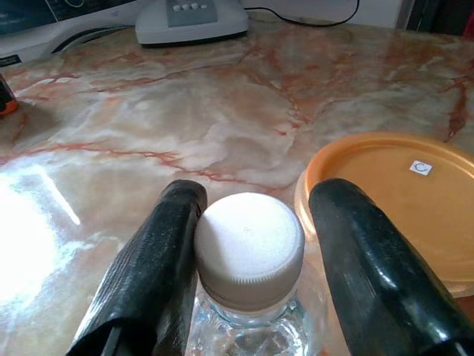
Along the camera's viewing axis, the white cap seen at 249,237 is 80 mm out.
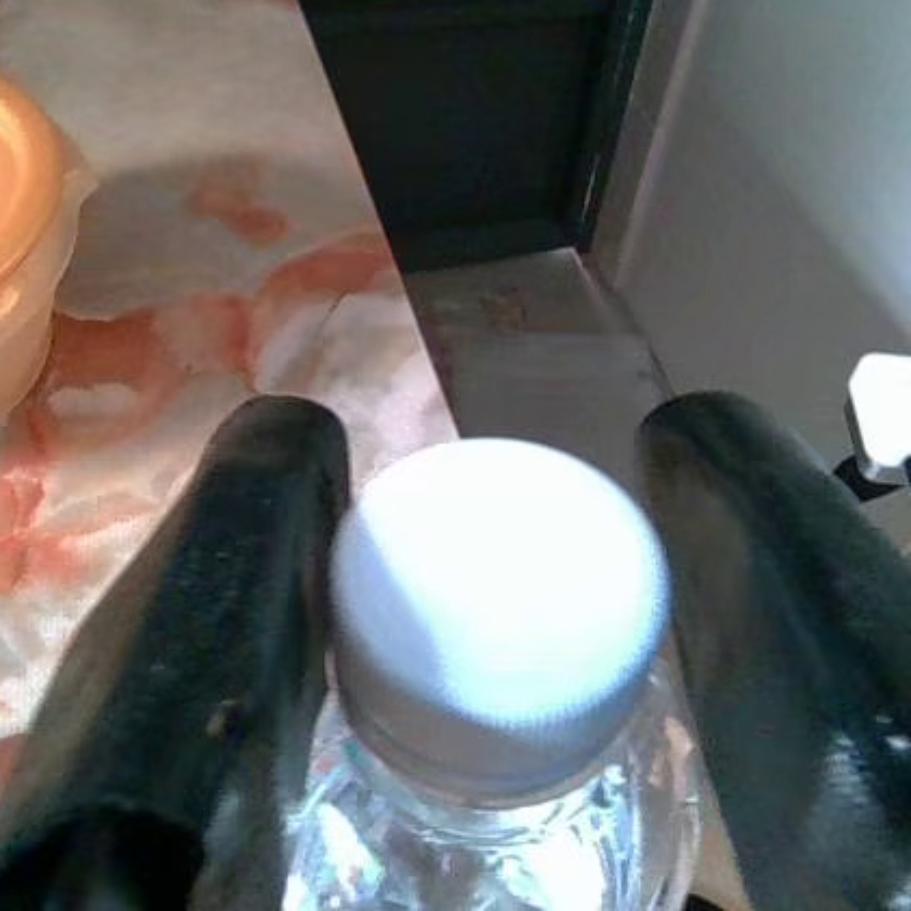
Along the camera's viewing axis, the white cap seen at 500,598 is 74 mm out.
